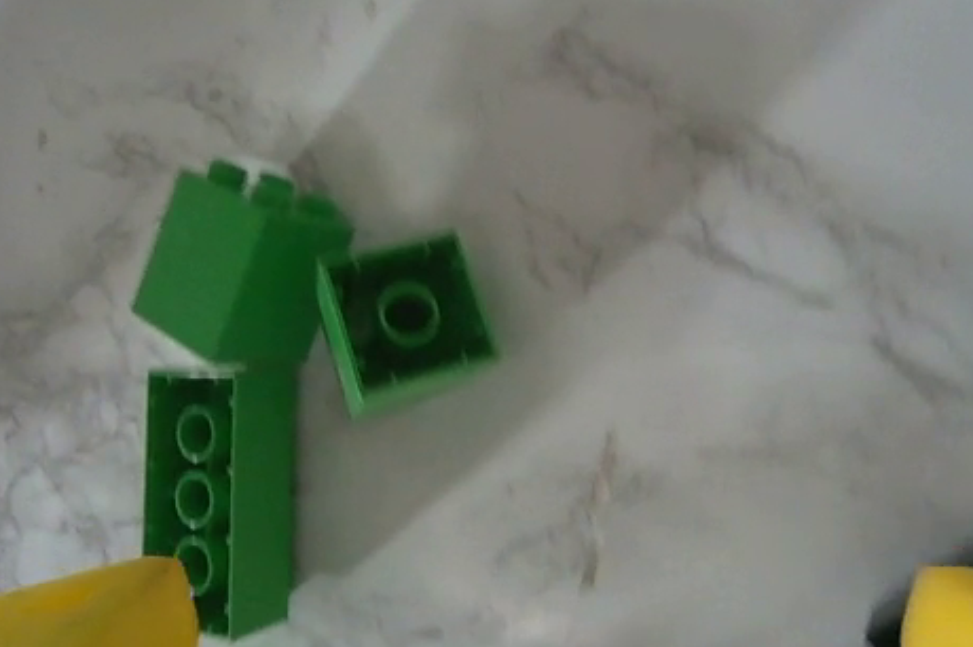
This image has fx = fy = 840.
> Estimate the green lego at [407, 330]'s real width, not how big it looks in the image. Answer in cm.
3.3
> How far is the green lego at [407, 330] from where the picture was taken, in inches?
7.2
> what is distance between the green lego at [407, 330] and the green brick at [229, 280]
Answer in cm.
4.3
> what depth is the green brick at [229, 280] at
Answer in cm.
18.9
